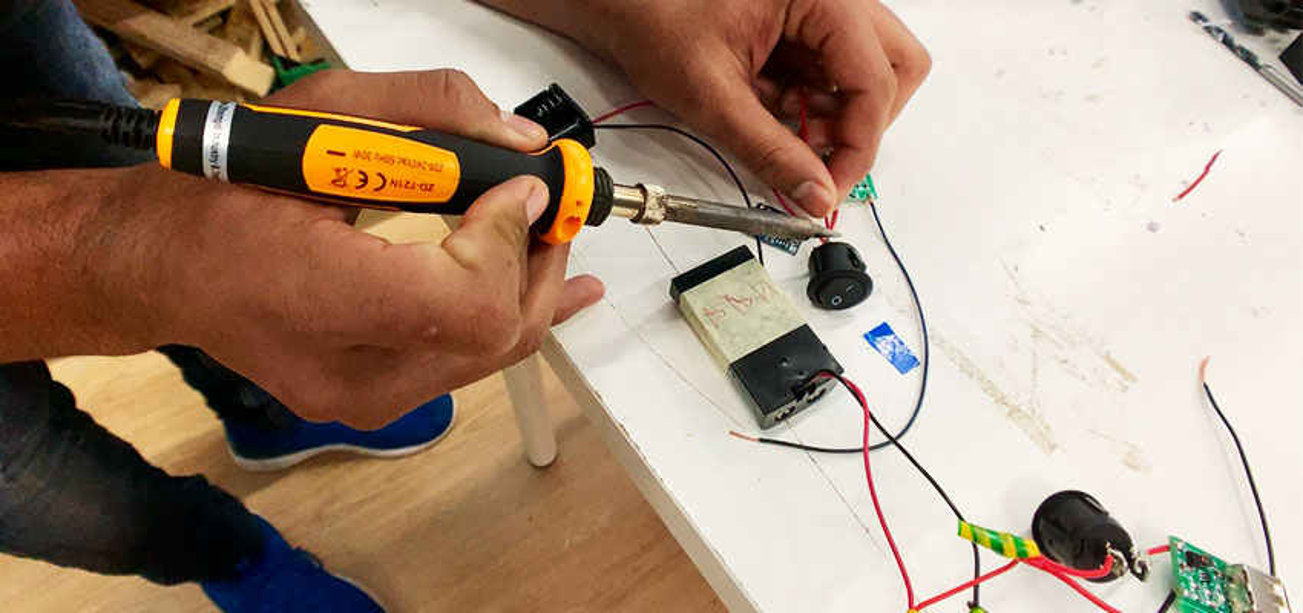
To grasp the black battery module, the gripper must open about 33 mm.
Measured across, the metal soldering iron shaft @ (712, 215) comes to 8 mm.
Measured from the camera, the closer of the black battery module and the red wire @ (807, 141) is the black battery module.
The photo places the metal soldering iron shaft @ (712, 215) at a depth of 305 mm.
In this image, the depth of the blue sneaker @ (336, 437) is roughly 587 mm.
